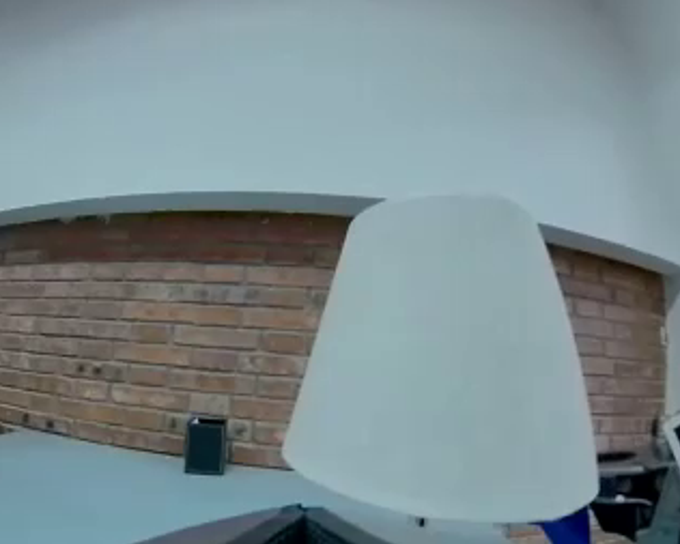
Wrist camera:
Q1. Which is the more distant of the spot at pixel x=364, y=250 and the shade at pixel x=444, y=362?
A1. The spot at pixel x=364, y=250 is further away.

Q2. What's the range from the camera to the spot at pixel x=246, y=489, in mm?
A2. 560 mm or so.

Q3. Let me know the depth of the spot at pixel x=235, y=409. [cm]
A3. It's roughly 75.1 cm from the lens.

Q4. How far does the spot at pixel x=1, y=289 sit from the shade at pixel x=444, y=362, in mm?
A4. The distance is about 1377 mm.

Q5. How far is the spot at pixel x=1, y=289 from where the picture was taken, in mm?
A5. The depth is 796 mm.

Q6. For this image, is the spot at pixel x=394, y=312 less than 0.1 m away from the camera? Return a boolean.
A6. false

